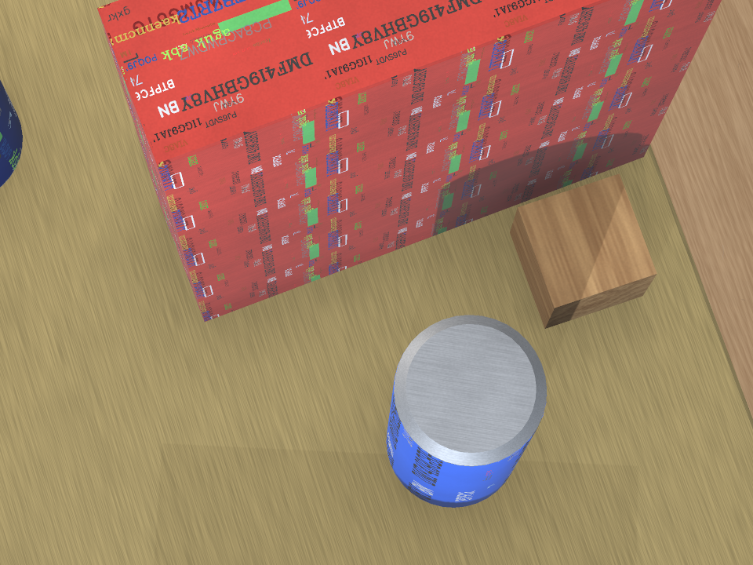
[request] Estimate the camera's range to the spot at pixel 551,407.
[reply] About 91.1 cm.
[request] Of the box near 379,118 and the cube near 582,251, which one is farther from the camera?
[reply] The cube.
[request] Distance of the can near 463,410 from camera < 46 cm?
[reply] No.
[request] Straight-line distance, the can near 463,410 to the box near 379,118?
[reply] About 11.3 cm.
